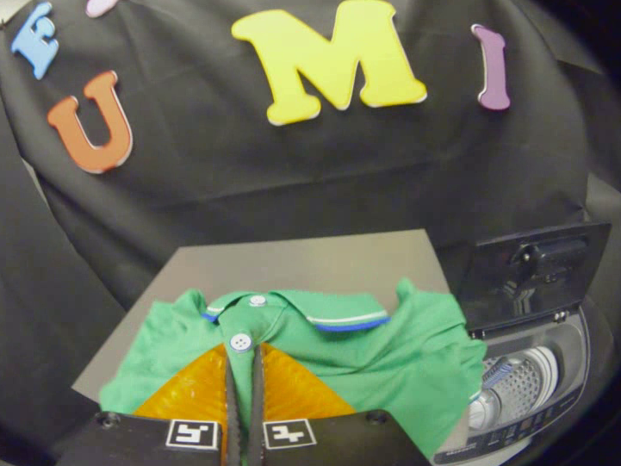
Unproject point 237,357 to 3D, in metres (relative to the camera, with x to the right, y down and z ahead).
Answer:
(-0.033, 0.070, 0.119)

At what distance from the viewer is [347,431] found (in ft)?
0.200

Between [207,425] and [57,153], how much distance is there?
0.927 m

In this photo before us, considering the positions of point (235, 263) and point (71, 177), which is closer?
point (235, 263)

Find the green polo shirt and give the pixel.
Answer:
(378, 353)

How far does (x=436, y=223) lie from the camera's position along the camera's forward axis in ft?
2.501

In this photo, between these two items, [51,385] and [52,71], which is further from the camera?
[51,385]

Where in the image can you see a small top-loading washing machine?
(537, 405)

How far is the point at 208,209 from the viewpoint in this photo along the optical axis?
0.701 metres

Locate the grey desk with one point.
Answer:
[309, 263]

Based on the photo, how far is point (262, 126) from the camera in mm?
558

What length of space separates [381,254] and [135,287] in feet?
3.040

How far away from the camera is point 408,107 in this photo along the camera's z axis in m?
0.533

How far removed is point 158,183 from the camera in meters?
0.639

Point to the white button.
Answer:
(240, 342)

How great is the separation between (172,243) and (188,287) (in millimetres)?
506

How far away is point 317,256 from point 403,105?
0.442 metres

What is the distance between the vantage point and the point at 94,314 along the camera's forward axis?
0.713 meters

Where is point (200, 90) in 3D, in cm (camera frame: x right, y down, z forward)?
(-21.8, -36.0, 49.0)

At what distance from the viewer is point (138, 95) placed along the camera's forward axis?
1.578ft

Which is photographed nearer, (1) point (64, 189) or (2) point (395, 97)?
(2) point (395, 97)
